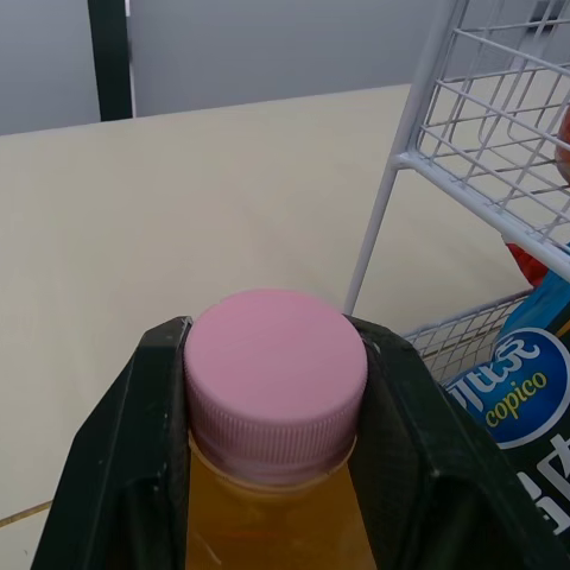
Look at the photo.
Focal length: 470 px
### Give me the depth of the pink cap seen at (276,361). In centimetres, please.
~7.5 centimetres

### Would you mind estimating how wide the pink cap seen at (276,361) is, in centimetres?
~2.7 centimetres

